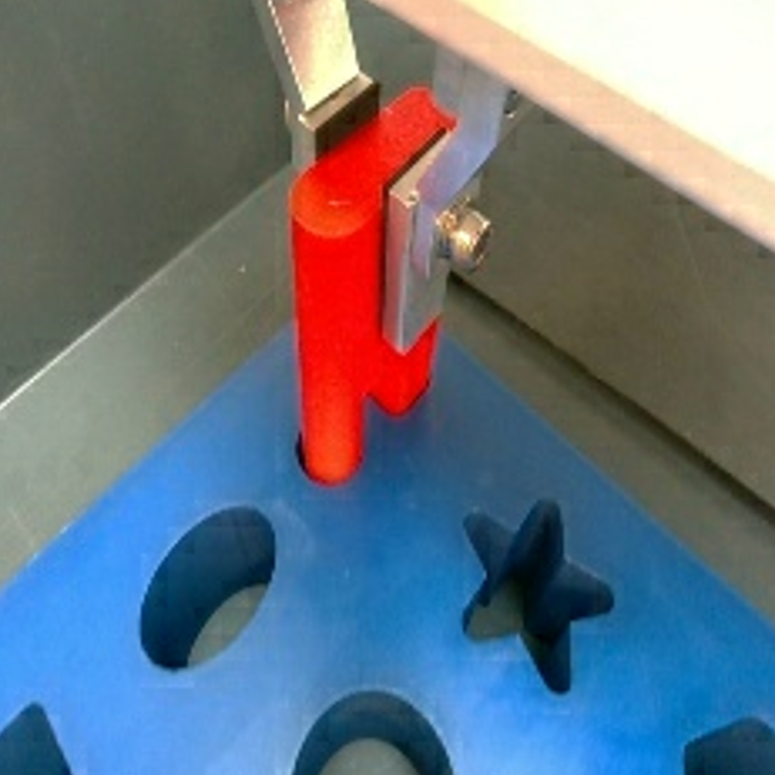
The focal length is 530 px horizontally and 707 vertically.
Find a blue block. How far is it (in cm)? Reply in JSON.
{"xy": [75, 665], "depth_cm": 14.9}
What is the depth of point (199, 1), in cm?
27.0
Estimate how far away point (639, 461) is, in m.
0.235
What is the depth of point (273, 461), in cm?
18.2
